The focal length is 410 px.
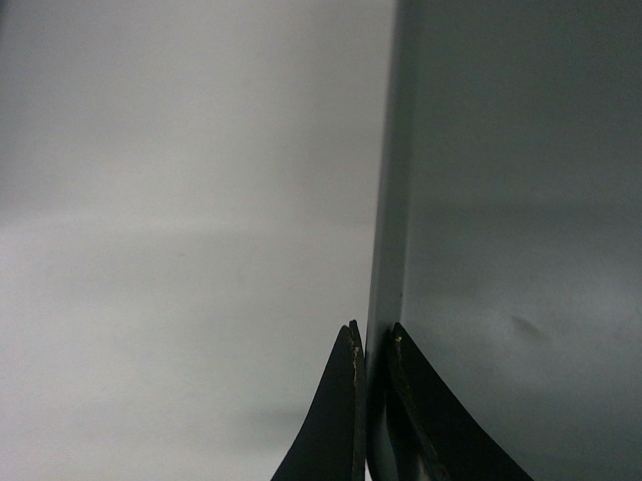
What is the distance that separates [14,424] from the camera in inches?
7.59

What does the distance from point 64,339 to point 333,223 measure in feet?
0.479

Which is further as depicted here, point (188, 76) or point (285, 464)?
point (188, 76)

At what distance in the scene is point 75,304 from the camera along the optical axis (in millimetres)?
204

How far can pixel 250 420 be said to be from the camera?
0.193 metres

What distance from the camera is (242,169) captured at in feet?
0.718

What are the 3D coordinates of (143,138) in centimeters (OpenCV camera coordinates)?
(-10.3, -6.1, 22.2)

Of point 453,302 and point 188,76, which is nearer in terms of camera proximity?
point 453,302

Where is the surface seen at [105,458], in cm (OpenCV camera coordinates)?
(-10.7, 10.0, 19.0)

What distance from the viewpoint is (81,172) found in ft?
0.714

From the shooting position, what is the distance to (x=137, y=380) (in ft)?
0.646

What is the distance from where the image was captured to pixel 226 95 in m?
0.227

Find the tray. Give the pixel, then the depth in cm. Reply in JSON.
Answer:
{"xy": [502, 200], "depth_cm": 10.8}

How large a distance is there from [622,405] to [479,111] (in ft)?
0.274

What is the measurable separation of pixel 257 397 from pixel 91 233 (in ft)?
0.399

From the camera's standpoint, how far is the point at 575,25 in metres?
0.113

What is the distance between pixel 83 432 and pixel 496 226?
20.6cm

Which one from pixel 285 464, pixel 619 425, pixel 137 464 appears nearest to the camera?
pixel 285 464
